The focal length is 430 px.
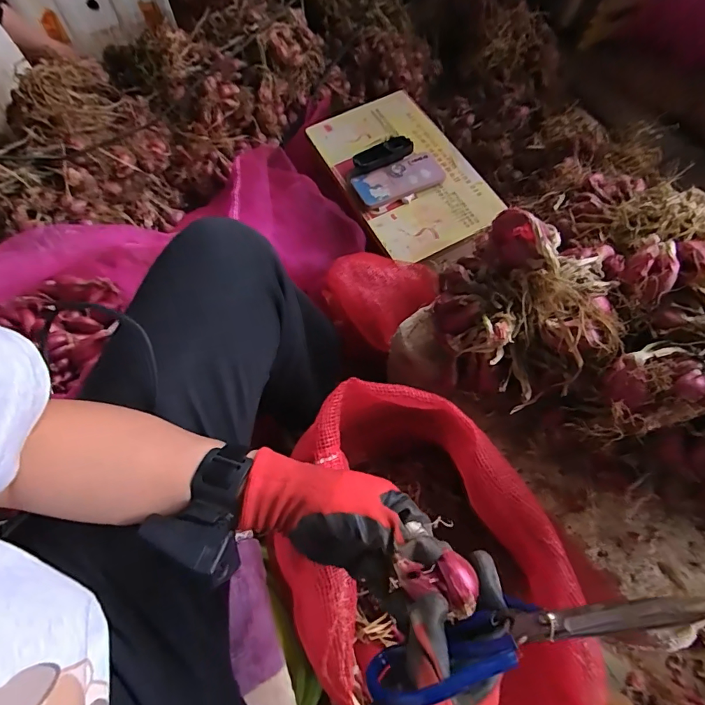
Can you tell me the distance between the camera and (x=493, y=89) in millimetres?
1021

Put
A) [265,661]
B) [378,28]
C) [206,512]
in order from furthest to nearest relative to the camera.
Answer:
[378,28]
[265,661]
[206,512]

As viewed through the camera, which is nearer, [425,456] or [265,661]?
[265,661]

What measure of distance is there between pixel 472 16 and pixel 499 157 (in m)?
0.404

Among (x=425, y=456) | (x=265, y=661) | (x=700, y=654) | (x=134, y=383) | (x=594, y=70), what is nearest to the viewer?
(x=134, y=383)

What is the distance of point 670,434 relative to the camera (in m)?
0.384

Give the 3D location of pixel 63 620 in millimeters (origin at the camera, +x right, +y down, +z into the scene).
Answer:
(-148, 138, 220)

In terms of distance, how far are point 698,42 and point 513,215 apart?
4.792 feet

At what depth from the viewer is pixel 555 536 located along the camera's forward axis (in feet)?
1.324

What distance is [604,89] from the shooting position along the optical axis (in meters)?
1.363

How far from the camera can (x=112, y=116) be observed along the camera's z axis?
34.09 inches

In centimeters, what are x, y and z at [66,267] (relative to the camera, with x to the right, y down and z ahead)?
(-34.7, -10.2, 53.8)

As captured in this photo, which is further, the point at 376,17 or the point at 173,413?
the point at 376,17

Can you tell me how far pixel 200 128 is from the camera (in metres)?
0.890

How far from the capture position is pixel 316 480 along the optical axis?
1.046ft

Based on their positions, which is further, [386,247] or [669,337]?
[386,247]

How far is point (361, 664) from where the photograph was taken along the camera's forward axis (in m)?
0.441

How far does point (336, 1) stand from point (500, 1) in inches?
16.30

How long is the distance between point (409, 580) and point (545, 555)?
17.6 centimetres

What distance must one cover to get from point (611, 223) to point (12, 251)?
673 mm

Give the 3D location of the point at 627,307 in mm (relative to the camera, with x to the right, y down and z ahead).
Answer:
(261, -42, 401)

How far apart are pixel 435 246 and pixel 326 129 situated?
0.355 meters

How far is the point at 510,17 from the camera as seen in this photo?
104.3 centimetres
